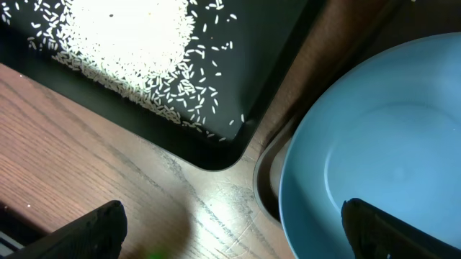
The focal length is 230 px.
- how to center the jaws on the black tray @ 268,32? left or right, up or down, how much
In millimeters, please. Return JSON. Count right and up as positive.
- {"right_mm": 29, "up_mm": 61}
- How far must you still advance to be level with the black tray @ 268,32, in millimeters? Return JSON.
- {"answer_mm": 129}
